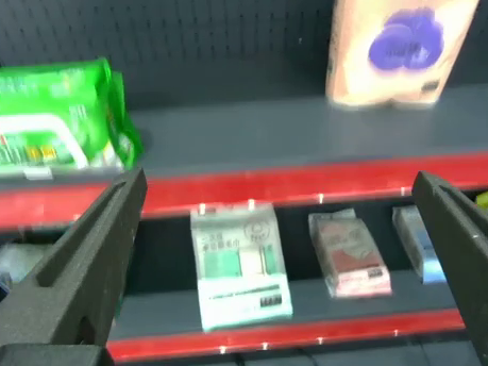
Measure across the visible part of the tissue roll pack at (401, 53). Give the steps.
Actual size: about 14.7 cm
Edges: (330, 53), (457, 53)
Size in the image = 457 - 330 = 127 px
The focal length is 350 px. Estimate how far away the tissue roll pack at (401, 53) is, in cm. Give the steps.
Depth = focal length * actual size / size in the image = 350 * 14.7 / 127 = 40.5 cm
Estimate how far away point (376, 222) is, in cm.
83.1
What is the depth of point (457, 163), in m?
0.39
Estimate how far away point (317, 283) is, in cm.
73.1
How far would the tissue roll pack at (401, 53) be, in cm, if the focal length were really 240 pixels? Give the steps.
Depth = focal length * actual size / size in the image = 240 * 14.7 / 127 = 27.8 cm
